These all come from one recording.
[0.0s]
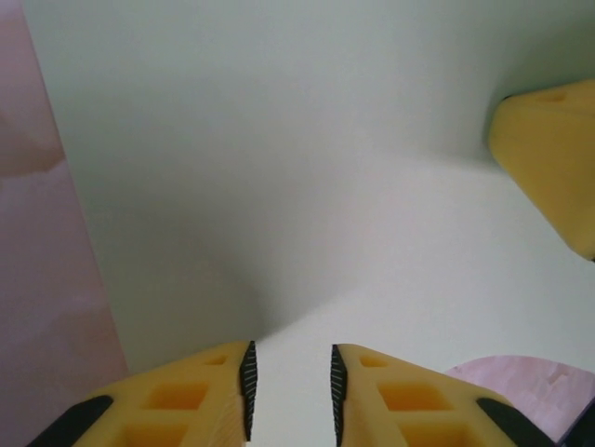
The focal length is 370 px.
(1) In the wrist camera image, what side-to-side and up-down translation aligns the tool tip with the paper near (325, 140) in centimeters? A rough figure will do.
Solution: 1 cm right; 5 cm up.
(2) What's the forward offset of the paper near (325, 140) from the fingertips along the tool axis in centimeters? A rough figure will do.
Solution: Approximately 3 cm.
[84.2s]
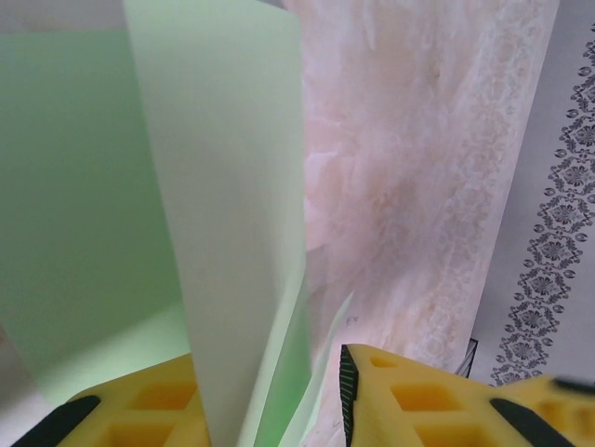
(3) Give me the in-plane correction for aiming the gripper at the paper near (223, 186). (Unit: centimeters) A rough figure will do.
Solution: 2 cm left; 3 cm up.
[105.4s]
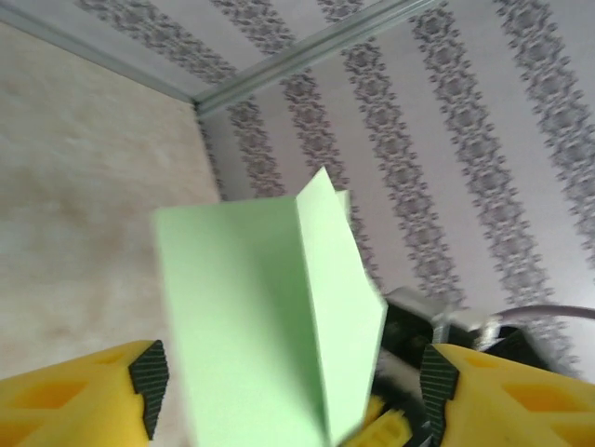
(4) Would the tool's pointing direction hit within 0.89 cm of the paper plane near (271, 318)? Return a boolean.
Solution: False
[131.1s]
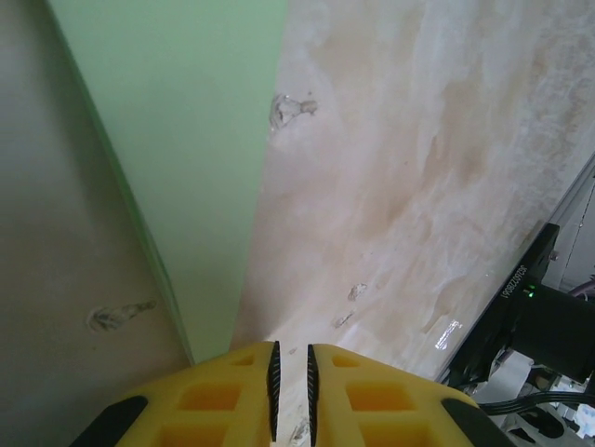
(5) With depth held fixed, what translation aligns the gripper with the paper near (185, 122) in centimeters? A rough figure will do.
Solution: 2 cm left; 6 cm up.
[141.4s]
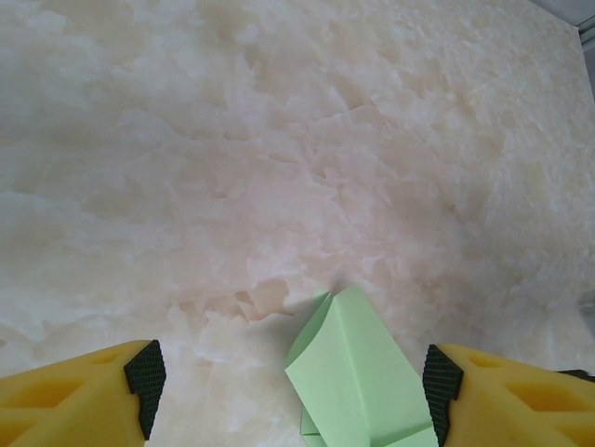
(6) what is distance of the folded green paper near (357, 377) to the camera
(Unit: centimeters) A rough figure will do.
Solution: Approximately 26 cm.
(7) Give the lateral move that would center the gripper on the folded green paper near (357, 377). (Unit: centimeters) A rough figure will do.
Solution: 4 cm right.
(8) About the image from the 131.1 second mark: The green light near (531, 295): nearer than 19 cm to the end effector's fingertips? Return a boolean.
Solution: False
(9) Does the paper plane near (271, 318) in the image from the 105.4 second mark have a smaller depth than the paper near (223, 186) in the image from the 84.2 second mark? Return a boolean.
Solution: False
